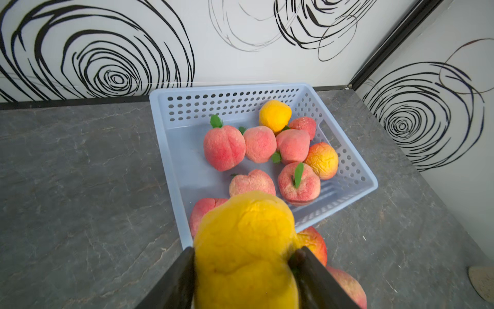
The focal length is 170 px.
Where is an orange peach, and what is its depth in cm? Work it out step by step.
Position in the image: (258, 180)
Edge pixels: (230, 183), (273, 182)
Size in pixels = √((273 − 230)² + (183 − 182)²) = 43 px
Real size ≈ 6.8 cm
Depth = focal length × real size ÷ size in pixels = 170 × 6.8 ÷ 43 = 26.9 cm
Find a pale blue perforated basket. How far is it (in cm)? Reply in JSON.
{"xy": [182, 107], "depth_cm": 30.7}
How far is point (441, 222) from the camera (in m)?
0.44
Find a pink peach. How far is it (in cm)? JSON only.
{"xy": [301, 195], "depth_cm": 28.7}
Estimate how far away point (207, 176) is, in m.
0.31
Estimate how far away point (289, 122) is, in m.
0.40
